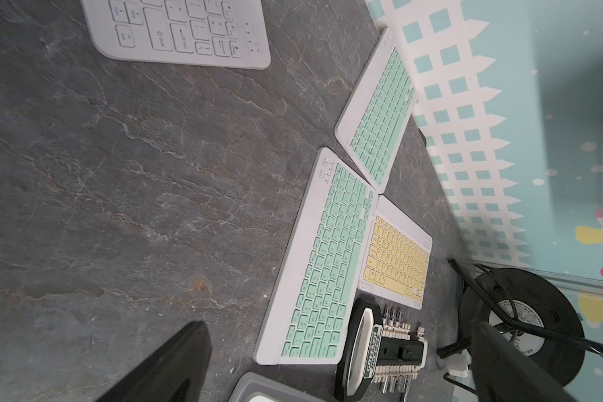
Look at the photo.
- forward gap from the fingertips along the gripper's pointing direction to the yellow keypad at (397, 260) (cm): 32.5
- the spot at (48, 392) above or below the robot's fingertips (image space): below
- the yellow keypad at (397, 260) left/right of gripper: right
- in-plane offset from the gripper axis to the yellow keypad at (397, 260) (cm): right: 11.1; down: 25.3
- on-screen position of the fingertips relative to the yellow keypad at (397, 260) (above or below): below
